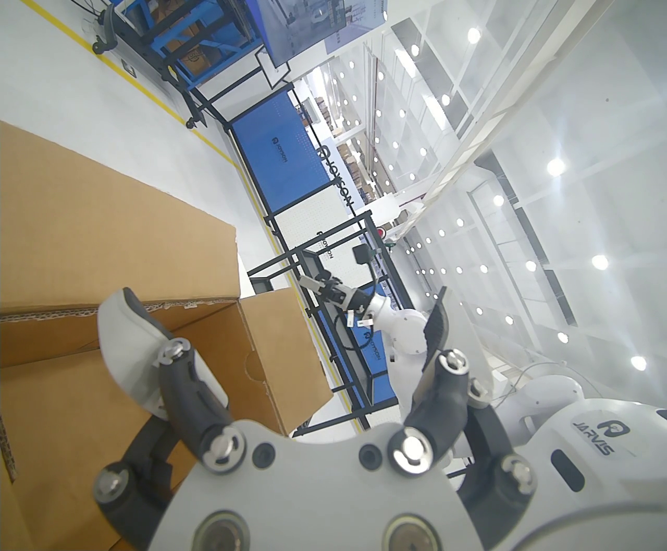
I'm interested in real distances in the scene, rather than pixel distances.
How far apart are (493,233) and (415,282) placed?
2063mm

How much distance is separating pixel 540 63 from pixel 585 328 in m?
4.303

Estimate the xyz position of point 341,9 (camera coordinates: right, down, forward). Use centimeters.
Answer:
(20.9, -248.6, 212.9)

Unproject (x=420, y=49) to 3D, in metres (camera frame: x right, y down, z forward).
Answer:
(1.690, -3.842, 3.915)

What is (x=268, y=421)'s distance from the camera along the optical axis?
1.274 ft

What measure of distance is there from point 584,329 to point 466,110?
4.361 meters

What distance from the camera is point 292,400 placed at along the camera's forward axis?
42.2 centimetres

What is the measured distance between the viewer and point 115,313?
0.090m

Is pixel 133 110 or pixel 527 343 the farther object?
pixel 527 343

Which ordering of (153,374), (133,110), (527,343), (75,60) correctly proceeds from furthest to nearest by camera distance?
1. (527,343)
2. (133,110)
3. (75,60)
4. (153,374)

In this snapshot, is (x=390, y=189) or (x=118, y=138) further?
(x=390, y=189)

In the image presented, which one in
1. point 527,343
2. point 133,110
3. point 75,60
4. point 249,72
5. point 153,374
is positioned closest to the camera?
point 153,374

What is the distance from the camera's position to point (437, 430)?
0.206ft

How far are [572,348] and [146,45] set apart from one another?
24.335ft

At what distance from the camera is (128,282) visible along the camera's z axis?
0.706ft

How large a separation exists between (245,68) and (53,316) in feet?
11.659

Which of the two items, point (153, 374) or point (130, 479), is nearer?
point (130, 479)

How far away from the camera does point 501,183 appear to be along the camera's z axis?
14.484 feet

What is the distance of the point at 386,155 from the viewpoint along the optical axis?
232.24 inches

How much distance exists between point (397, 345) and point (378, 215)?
5.538m

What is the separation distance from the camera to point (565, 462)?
0.297 metres

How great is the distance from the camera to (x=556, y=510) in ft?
0.873

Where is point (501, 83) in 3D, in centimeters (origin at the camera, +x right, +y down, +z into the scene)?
(264.2, -284.4, 335.3)
